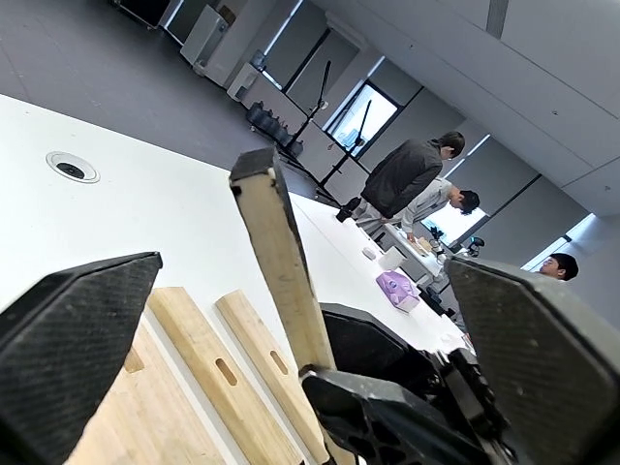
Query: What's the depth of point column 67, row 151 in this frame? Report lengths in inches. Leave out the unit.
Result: 15.5
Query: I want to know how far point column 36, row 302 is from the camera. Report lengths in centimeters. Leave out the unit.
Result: 5.9
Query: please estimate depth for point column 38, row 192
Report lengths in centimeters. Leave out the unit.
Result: 31.9
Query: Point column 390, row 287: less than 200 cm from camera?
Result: Yes.
